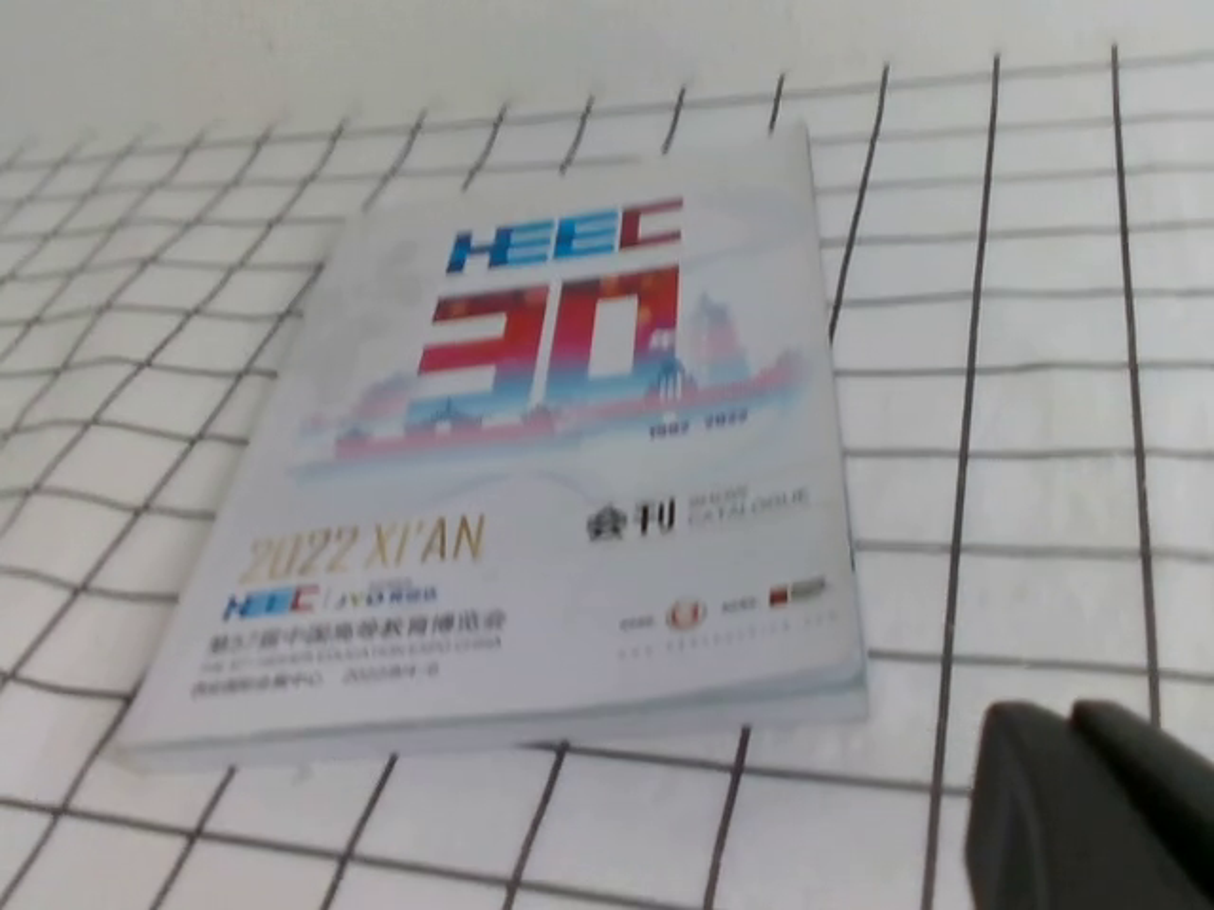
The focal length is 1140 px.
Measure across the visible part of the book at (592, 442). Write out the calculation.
Actual size ≈ 22.3 cm
Endpoints: (236, 473), (837, 421)
Size in the image = √((837 − 236)² + (473 − 421)²) = 603 px
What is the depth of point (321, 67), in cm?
66.8
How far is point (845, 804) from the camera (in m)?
0.289
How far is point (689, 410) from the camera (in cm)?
39.1
